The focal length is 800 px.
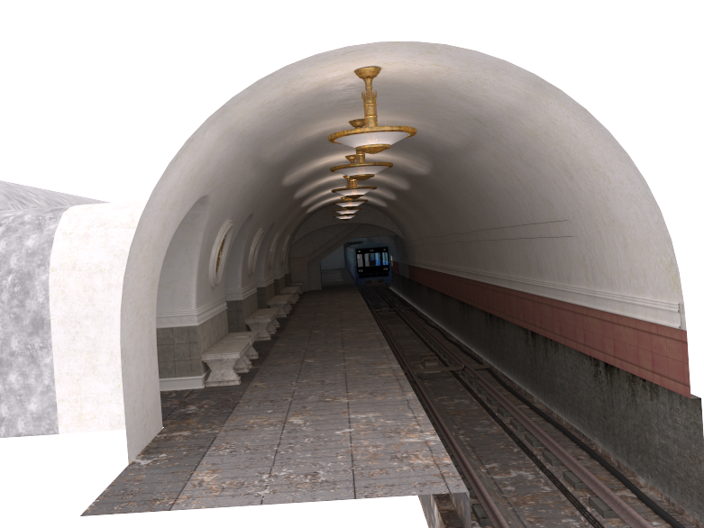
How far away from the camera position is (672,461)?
8.83 metres

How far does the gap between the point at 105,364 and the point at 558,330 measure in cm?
692

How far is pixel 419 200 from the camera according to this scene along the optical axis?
2331 centimetres

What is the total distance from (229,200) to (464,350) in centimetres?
1051

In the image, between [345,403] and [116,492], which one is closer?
[116,492]

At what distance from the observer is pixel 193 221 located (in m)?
11.7

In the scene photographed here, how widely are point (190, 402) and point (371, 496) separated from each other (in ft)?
17.3

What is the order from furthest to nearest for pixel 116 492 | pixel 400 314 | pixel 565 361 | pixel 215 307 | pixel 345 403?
pixel 400 314
pixel 215 307
pixel 565 361
pixel 345 403
pixel 116 492

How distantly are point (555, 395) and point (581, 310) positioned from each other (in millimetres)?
2605

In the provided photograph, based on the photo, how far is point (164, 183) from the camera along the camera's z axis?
816 cm

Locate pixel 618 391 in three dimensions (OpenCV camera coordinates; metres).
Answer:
(3.40, 1.63, 10.38)

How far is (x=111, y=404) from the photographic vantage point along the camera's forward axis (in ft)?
31.3

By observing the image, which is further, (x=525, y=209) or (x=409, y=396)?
(x=525, y=209)

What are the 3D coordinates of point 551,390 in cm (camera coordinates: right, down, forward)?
(337, 215, 1373)

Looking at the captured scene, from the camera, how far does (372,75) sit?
8985 mm

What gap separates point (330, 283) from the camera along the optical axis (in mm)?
45220

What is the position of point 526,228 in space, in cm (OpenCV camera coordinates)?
(292, -60, 1351)

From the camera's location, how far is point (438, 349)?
21.9 m

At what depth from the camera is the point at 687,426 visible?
8.40 m

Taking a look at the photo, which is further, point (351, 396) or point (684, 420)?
point (351, 396)

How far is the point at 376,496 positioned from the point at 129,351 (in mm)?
3223

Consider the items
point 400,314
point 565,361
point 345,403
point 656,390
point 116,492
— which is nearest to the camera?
point 116,492

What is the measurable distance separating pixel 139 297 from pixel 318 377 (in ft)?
14.8
